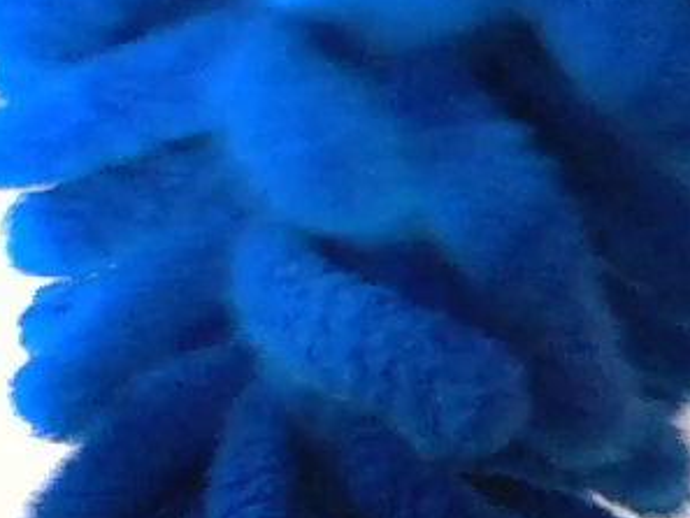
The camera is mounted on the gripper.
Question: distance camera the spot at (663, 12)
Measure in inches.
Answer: About 3.0 in.

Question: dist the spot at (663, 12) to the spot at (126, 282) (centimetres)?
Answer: About 5.2 cm.

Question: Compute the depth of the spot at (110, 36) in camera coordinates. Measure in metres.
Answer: About 0.085 m.

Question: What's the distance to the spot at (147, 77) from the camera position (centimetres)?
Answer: About 8.2 cm.

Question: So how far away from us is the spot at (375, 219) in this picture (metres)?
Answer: About 0.078 m.

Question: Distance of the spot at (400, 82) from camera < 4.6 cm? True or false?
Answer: False.

